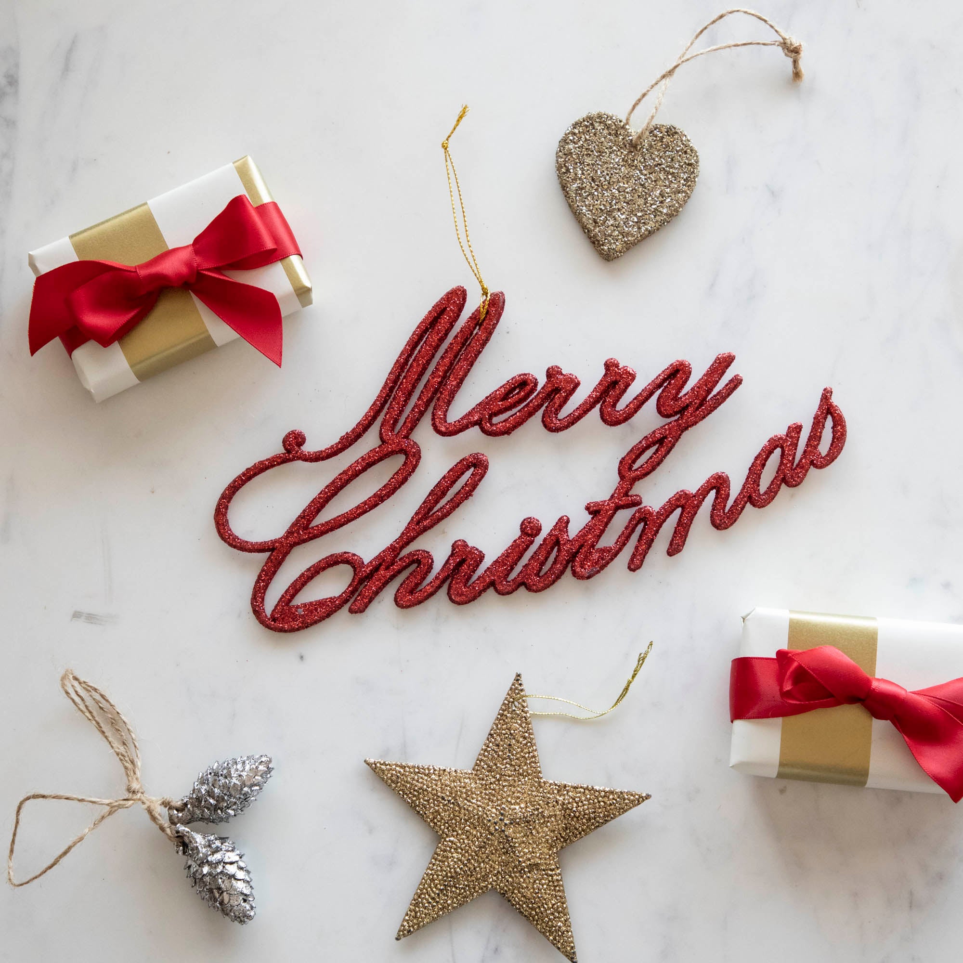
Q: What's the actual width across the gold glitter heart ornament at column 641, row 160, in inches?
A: 1.6 inches
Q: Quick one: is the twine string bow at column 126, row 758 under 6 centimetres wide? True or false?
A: true
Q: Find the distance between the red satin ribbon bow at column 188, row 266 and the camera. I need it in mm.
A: 398 millimetres
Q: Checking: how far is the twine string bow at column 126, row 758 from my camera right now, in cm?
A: 40.8 centimetres
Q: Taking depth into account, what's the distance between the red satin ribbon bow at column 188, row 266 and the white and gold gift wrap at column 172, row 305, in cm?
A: 1.5 centimetres
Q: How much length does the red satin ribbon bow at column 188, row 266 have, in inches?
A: 3.3 inches
